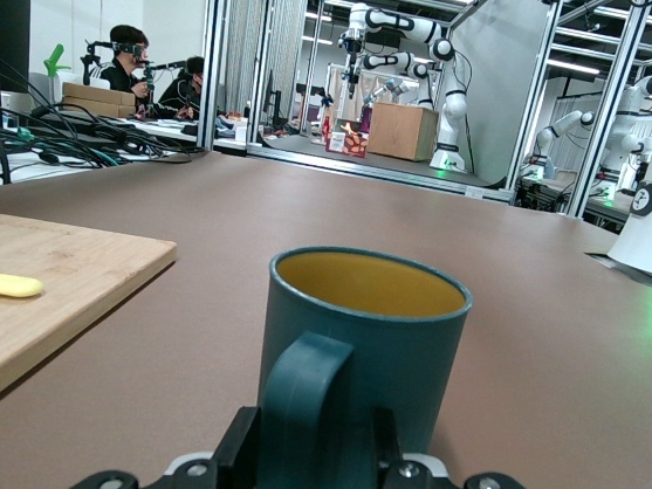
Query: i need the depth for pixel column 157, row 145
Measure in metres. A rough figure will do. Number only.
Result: 1.26
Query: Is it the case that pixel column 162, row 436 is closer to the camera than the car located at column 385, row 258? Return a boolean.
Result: not in view
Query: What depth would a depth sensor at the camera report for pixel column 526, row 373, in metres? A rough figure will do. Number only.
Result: 0.32
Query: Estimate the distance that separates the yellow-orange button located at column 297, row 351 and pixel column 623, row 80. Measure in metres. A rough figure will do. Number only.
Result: not in view
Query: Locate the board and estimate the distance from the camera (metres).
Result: column 71, row 267, 0.34 m
